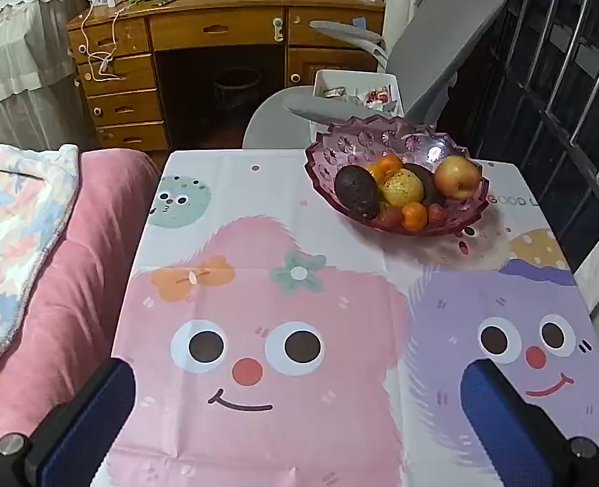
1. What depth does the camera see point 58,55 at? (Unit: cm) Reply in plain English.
The depth at point 58,55 is 120.1 centimeters.
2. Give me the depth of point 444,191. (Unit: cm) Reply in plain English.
The camera sees point 444,191 at a depth of 52.7 centimeters.
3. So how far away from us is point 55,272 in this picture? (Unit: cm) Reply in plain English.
By my estimate, point 55,272 is 63.7 centimeters from the camera.
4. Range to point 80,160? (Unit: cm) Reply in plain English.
Point 80,160 has a depth from the camera of 83.4 centimeters.
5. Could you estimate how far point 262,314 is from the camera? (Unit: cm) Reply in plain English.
From the viewpoint of this photo, point 262,314 is 46.0 centimeters away.
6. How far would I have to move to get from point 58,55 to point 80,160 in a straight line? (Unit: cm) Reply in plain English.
The distance from point 58,55 to point 80,160 is 77.9 centimeters.
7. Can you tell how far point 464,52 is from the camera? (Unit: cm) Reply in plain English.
By my estimate, point 464,52 is 63.6 centimeters from the camera.
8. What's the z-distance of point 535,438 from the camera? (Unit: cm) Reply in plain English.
The camera sees point 535,438 at a depth of 7.0 centimeters.
